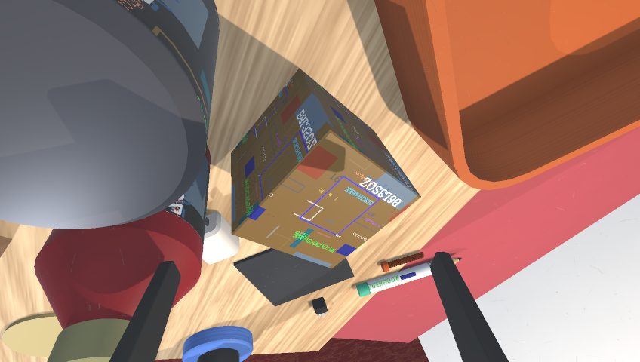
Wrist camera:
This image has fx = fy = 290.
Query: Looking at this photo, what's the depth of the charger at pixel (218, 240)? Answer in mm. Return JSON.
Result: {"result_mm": 236}
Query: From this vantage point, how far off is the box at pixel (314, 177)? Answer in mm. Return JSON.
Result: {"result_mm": 143}
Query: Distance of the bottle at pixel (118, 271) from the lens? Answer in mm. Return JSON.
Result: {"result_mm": 112}
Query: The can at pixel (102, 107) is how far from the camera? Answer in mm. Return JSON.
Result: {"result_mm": 61}
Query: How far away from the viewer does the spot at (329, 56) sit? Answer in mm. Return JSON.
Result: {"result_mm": 186}
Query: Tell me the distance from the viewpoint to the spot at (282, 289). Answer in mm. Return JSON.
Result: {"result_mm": 346}
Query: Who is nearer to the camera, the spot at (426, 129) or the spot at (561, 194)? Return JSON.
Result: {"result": "spot at (426, 129)"}
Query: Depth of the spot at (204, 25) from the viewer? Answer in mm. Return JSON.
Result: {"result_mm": 103}
